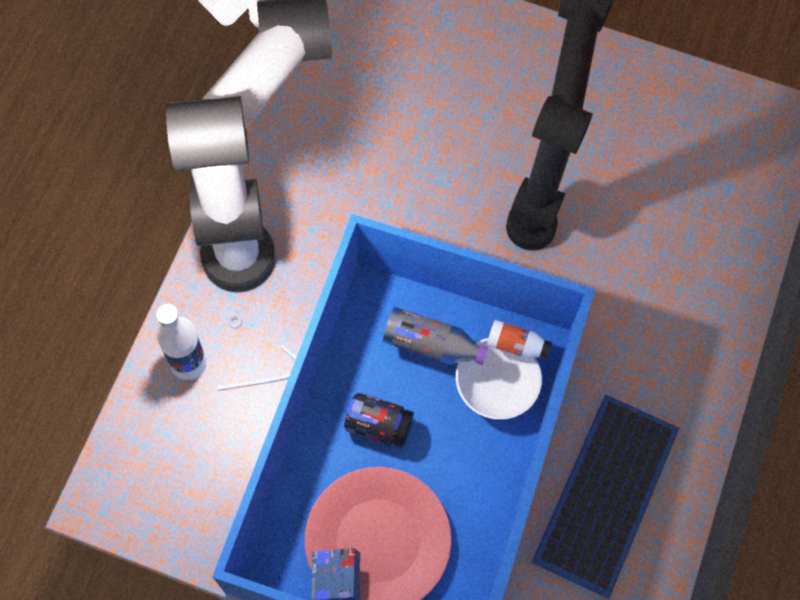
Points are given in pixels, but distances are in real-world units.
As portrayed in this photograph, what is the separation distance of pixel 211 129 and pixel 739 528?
94.9cm

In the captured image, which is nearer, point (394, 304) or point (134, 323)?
point (394, 304)

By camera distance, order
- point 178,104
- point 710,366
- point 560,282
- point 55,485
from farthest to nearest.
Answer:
1. point 55,485
2. point 710,366
3. point 560,282
4. point 178,104

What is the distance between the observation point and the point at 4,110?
10.108ft

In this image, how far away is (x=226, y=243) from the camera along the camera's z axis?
1999 mm

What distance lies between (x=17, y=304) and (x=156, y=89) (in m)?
0.634

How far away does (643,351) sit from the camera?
2.101 metres

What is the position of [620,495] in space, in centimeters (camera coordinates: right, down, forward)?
(34.9, 31.0, 199.9)

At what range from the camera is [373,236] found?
2019 mm

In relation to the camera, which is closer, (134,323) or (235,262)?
(235,262)

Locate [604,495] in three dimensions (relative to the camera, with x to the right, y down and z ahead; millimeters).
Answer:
(323, 309, 1995)

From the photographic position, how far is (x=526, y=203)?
6.743ft

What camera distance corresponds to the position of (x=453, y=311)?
2118 mm

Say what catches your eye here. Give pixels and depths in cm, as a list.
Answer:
- bottle [180,344]: 192.9 cm
- jar [378,420]: 198.0 cm

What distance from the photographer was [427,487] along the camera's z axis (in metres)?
1.989

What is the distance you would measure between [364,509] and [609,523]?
385 mm

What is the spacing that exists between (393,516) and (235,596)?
0.273m

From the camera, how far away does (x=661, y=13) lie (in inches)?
126.53
